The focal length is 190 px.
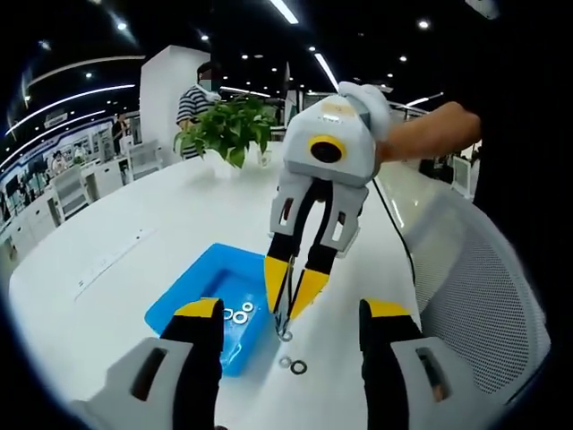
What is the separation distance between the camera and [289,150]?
0.143m

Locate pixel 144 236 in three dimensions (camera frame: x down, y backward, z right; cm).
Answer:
(4.9, -36.0, -35.7)

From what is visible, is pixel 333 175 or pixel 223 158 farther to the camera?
pixel 223 158

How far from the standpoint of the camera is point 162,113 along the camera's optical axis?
219.8 cm

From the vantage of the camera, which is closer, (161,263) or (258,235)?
(161,263)

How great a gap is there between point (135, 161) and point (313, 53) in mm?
3977

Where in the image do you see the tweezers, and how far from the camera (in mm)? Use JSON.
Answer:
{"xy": [282, 309], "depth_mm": 146}

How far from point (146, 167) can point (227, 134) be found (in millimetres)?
2110

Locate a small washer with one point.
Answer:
(286, 336)

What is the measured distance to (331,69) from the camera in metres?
3.785

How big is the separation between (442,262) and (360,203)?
0.281 metres

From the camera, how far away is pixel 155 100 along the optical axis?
6.951ft

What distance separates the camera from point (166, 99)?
2.107m

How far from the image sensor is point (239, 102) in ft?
2.049

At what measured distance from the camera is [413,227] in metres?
0.382

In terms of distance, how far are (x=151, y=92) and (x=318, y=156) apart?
12.175ft

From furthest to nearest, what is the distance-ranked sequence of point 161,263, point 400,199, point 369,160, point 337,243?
1. point 400,199
2. point 161,263
3. point 337,243
4. point 369,160

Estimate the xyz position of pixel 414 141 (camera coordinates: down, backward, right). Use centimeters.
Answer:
(-10.5, -21.0, 17.5)

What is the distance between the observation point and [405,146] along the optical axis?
0.215 meters
